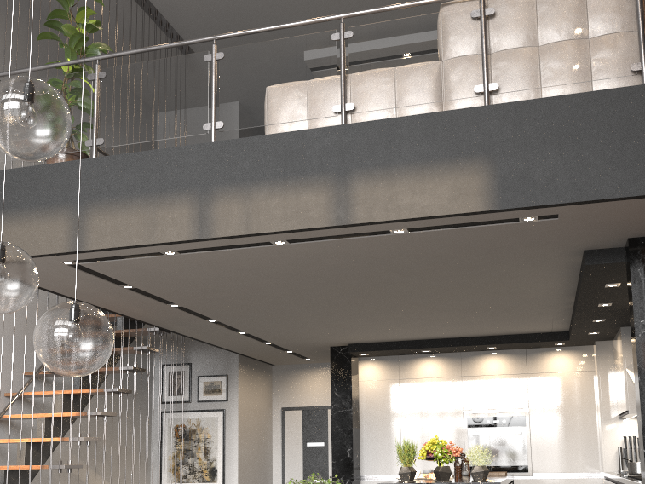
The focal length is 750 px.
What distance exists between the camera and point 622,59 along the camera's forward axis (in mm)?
4152

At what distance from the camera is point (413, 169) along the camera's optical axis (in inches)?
167

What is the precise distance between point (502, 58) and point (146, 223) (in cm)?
229

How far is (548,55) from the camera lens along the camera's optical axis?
14.0ft

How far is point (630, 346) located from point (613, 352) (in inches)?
33.8

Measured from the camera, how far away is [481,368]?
8439mm

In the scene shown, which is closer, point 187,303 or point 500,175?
point 500,175

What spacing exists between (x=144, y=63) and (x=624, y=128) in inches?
117

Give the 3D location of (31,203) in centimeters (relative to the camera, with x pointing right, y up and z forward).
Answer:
(-186, 24, 493)

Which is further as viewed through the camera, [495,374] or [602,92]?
[495,374]

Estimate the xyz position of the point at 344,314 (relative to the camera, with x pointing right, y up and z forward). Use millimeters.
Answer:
(203, -668, 6823)

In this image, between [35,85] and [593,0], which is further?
[593,0]

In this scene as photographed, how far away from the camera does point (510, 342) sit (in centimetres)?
798

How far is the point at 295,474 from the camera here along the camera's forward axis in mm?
9773

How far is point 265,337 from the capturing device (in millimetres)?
8027

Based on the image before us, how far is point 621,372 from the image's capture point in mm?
7124

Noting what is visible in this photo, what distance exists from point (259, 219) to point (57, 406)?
3414 mm

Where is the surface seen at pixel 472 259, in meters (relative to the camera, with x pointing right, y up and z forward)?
(1.01, -0.12, 5.01)

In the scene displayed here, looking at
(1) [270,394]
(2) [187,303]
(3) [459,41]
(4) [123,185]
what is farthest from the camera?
(1) [270,394]

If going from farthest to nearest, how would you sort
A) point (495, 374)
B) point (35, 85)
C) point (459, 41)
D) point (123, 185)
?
point (495, 374) > point (123, 185) > point (459, 41) > point (35, 85)

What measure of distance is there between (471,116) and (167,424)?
21.1 ft

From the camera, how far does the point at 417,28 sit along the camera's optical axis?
4.56 metres

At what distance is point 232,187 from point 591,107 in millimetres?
2060
